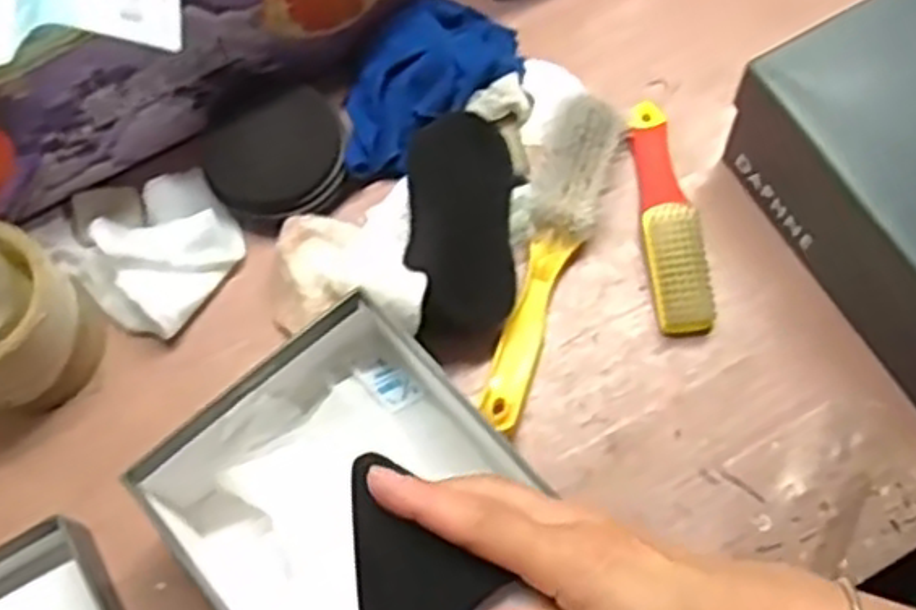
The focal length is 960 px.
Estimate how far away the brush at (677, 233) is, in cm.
59.9
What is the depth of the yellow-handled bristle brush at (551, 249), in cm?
58.7
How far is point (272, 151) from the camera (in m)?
0.600
